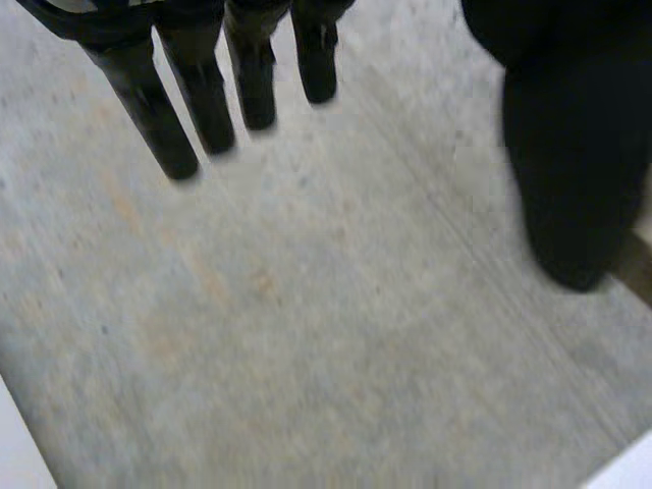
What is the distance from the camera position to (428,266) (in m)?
0.51

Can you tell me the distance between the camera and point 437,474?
1.521 feet

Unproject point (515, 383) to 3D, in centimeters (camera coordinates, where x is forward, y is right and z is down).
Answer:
(48.4, 23.0, 16.6)

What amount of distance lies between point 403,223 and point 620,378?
32.6 centimetres

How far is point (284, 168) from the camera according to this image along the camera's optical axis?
53.3 cm

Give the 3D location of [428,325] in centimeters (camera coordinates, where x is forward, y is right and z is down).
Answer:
(49.6, 12.6, 9.6)

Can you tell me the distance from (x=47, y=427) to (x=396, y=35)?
2.234 ft

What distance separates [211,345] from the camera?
488 mm

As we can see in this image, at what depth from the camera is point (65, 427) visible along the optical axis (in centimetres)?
46.8

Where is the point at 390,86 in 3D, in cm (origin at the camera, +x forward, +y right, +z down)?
(55.5, 8.9, -22.6)

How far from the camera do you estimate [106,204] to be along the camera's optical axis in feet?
1.71

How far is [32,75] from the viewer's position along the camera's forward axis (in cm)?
55.8

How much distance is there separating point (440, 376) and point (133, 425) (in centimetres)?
37.1

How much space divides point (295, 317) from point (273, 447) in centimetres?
15.3

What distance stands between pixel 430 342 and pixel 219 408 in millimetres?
267

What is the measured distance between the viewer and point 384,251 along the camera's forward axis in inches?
20.20

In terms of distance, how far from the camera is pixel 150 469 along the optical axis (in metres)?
0.46

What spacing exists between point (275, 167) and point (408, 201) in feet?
0.59
